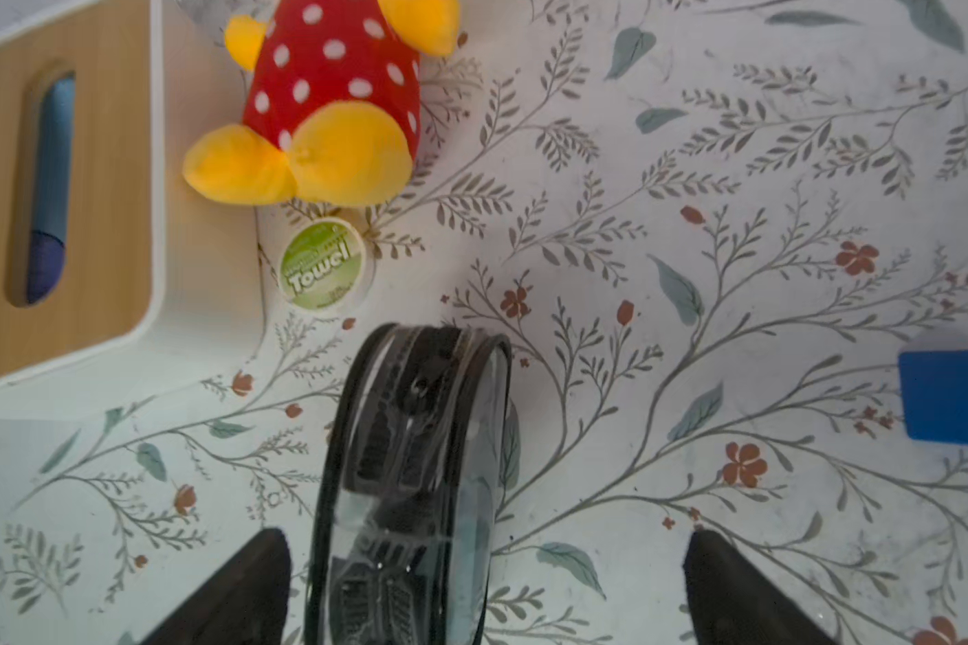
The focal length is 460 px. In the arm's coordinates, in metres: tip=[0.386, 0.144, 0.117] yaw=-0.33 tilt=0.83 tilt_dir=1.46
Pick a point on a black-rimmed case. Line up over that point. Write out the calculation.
Black-rimmed case: pixel (413, 508)
Where the gripper would land: (548, 520)
Error right in the picture ≈ -0.023 m
Error up in the picture ≈ 0.008 m
Picture right, in the arm's axes = (cos(yaw), sin(yaw)) = (cos(-0.33), sin(-0.33)) = (0.946, -0.324)
Picture up, in the arm's axes = (-sin(yaw), cos(yaw)) = (0.324, 0.946)
Move = error right × picture right + error up × picture up = -0.023 × (0.946, -0.324) + 0.008 × (0.324, 0.946) = (-0.019, 0.015) m
Goal = tip + move = (0.386, 0.144) + (-0.019, 0.015) = (0.367, 0.159) m
Distance to move = √((-0.019)² + 0.015²) = 0.024 m
Lined up before moving (within 0.02 m)? 0.024 ≥ 0.02, so no
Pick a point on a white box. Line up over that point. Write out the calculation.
White box: pixel (34, 200)
Where the gripper would land: (548, 520)
Error right in the picture ≈ -0.219 m
Error up in the picture ≈ 0.124 m
Picture right, in the arm's axes = (cos(yaw), sin(yaw)) = (cos(-0.33), sin(-0.33)) = (0.946, -0.324)
Picture up, in the arm's axes = (-sin(yaw), cos(yaw)) = (0.324, 0.946)
Move = error right × picture right + error up × picture up = -0.219 × (0.946, -0.324) + 0.124 × (0.324, 0.946) = (-0.167, 0.188) m
Goal = tip + move = (0.386, 0.144) + (-0.167, 0.188) = (0.219, 0.332) m
Distance to move = √((-0.167)² + 0.188²) = 0.251 m
Lined up before moving (within 0.02 m)? 0.251 ≥ 0.02, so no
